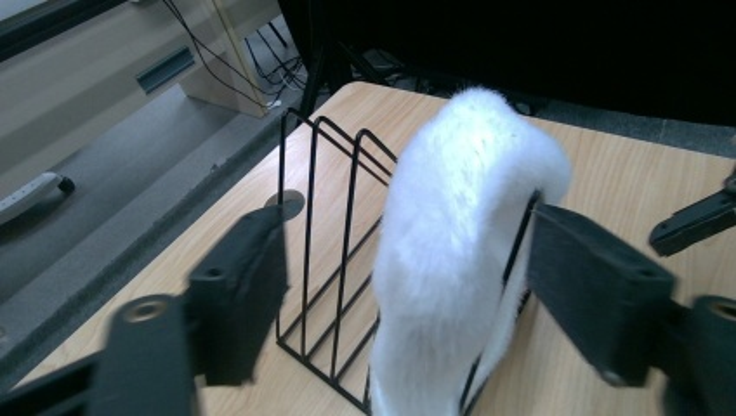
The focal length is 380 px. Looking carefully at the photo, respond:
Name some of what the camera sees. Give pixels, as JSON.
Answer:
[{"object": "hat", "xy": [460, 226]}]

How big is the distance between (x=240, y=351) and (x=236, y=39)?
1574 millimetres

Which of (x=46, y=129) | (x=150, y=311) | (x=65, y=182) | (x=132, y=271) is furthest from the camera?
(x=65, y=182)

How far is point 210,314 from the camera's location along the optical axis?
0.068m

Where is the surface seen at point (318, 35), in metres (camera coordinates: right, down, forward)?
(-0.165, -0.572, 1.241)

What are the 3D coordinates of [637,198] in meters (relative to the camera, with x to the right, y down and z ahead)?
(0.256, -0.009, 0.355)

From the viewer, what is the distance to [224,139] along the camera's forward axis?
1551 millimetres

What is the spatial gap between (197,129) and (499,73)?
125.6cm

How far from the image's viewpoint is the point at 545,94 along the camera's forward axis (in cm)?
128.9

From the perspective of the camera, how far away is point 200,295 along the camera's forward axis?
0.220 feet

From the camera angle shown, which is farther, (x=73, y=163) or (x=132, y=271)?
(x=73, y=163)

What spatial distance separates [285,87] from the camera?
5.665ft

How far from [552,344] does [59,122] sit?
1318mm

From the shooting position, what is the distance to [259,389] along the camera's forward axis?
0.299 m

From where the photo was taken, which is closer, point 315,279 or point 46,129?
point 315,279

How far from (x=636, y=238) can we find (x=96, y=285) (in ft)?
4.540

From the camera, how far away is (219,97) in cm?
167.8

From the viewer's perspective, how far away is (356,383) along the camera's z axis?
28.9 cm
